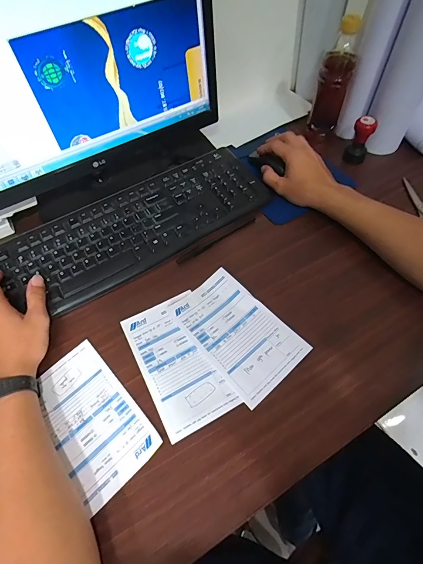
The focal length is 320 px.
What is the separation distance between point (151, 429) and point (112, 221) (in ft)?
0.995

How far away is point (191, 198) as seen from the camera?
0.516 metres

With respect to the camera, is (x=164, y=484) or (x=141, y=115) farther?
(x=141, y=115)

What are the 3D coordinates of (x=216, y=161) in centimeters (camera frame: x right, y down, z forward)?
(0.8, -21.3, 55.6)

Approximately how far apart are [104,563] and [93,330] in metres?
0.234

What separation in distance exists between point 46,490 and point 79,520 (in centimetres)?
4.1

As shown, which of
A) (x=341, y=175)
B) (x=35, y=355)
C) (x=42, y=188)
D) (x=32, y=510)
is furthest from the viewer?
(x=341, y=175)

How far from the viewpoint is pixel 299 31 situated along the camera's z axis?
0.612m

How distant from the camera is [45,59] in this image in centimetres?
35.9

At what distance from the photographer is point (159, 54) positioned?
1.381ft

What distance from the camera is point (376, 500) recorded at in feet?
1.646

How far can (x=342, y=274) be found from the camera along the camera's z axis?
46.2cm

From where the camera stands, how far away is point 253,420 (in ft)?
1.157

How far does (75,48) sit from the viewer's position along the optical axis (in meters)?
0.367

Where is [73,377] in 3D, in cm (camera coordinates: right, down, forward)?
(-16.9, 11.7, 38.8)

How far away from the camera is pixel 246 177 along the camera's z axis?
0.537 metres

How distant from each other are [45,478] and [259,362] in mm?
248

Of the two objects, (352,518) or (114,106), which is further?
(352,518)

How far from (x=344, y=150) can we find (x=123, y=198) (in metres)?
0.403

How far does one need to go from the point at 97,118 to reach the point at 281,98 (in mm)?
444

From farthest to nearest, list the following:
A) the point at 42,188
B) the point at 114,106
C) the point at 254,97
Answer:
the point at 254,97 > the point at 42,188 > the point at 114,106

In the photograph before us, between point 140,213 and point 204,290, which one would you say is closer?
point 204,290

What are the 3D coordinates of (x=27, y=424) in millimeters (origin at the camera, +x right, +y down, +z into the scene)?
(-185, 143, 318)
